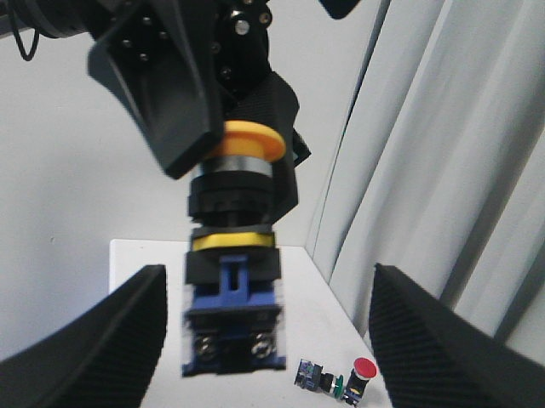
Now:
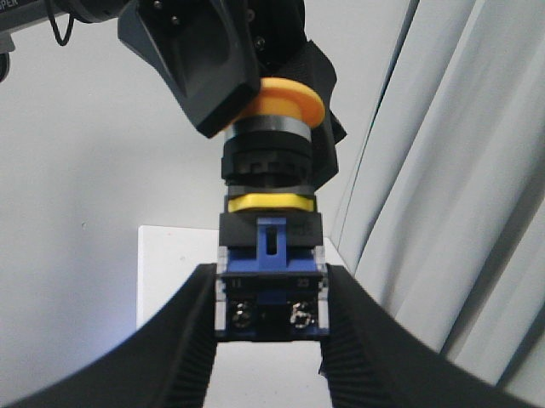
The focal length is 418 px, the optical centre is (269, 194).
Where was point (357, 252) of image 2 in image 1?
[331, 259]
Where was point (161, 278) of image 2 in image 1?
hidden
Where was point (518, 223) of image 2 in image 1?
[482, 229]
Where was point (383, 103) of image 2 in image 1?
[353, 113]
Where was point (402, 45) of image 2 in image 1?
[370, 58]
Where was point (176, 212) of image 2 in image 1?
[149, 225]
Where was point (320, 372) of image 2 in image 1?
on the gripper
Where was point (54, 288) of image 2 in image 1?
[23, 305]
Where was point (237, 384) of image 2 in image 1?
on the gripper
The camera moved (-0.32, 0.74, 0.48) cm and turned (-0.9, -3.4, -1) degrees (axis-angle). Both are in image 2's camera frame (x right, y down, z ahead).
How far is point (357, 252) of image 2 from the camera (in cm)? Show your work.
In image 1: (331, 259)
Lens distortion: small
Without the rotation = (331, 259) rotated by (0.9, 3.4, 1) degrees = (355, 254)
Parallax in x = 355 − 357 = -2 px, too small to triangulate
Estimated depth ≈ 99.2 cm
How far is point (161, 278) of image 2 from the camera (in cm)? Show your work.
In image 1: hidden, so can't triangulate
Estimated depth ≈ 83.7 cm
